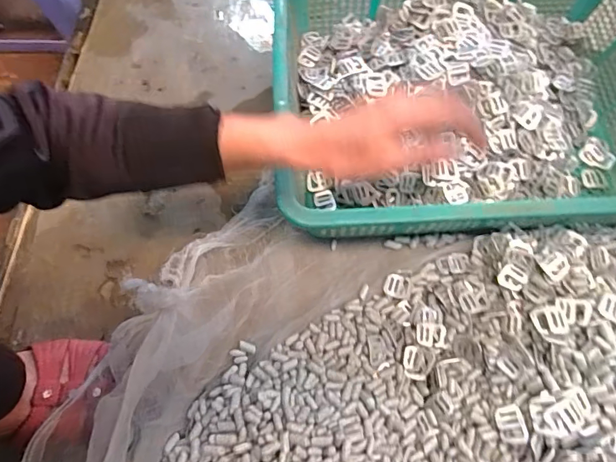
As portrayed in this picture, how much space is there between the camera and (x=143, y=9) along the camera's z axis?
67.1 cm

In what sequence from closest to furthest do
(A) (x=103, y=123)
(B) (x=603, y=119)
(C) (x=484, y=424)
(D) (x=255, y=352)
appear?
(A) (x=103, y=123) < (C) (x=484, y=424) < (D) (x=255, y=352) < (B) (x=603, y=119)

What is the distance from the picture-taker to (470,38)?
0.557m

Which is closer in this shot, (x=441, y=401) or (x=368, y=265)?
(x=441, y=401)

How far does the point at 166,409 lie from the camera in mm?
468

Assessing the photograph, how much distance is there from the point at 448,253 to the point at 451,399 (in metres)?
0.166

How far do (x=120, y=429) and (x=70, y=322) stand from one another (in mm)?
188

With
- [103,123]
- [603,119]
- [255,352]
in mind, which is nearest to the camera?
[103,123]

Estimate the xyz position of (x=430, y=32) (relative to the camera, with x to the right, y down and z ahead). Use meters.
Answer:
(0.165, -0.267, 0.564)

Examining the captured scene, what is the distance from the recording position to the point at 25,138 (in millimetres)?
273

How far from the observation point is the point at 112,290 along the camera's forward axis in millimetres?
531

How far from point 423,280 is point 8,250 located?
1.682 feet

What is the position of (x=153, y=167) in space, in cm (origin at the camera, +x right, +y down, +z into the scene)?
(-12.2, -5.1, 34.8)

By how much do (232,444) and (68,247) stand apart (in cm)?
30.7

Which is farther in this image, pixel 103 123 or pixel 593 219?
pixel 593 219

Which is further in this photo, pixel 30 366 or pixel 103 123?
pixel 30 366

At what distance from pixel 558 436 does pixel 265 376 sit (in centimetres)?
28.4

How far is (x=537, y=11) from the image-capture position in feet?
2.040

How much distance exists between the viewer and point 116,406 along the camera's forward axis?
39.5 cm

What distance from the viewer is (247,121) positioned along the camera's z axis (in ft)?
1.062

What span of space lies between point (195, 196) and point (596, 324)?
478mm

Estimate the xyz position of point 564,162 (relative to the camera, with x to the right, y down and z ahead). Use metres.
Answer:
(0.349, -0.094, 0.567)

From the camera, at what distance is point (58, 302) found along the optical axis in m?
0.526
